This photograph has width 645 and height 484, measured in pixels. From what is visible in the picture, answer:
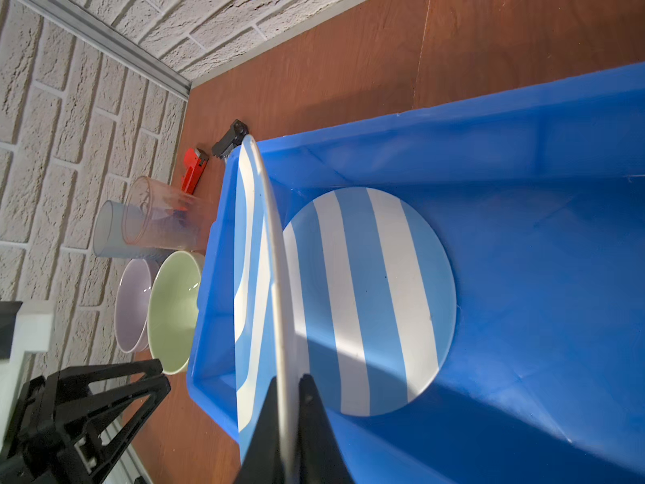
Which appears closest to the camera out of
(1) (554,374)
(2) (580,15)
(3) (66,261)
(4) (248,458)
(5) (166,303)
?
(4) (248,458)

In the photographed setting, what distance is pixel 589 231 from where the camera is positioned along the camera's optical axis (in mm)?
199

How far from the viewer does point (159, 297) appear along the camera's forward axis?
1.339ft

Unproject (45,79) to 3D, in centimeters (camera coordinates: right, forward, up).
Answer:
(-52.2, 44.8, 28.8)

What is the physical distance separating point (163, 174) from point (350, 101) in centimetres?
53.8

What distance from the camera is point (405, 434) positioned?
0.236 meters

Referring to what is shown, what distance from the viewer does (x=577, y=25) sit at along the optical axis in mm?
226

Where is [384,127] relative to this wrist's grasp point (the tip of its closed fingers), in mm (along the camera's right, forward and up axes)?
(52, 91, 121)

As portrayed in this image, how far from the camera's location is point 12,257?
1.427ft

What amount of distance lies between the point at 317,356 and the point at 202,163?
40.2cm

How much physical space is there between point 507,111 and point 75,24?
0.731 metres

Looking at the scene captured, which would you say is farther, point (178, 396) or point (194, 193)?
point (194, 193)

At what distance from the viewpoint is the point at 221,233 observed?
282 mm

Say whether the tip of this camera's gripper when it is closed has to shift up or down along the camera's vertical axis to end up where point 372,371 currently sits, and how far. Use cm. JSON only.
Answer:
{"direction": "down", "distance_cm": 5.9}

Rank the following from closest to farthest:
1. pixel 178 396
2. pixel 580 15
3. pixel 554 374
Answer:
pixel 554 374
pixel 580 15
pixel 178 396

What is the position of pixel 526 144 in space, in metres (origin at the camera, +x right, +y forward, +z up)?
(0.121, 0.177, 0.055)

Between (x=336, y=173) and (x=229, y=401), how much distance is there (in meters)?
0.230

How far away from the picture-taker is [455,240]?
24.0 centimetres

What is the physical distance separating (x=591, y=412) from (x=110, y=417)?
36.8 cm

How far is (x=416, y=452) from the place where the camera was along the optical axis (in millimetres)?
230

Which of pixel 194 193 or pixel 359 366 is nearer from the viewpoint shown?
pixel 359 366

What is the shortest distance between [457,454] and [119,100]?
78.2 cm

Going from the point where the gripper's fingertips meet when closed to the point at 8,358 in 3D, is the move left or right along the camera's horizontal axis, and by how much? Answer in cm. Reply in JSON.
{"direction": "left", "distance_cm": 21.1}

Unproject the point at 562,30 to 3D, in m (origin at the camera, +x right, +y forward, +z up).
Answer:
(0.185, 0.230, 0.154)

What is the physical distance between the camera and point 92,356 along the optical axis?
0.557 m

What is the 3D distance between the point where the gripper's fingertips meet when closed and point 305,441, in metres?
0.028

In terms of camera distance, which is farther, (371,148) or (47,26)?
(47,26)
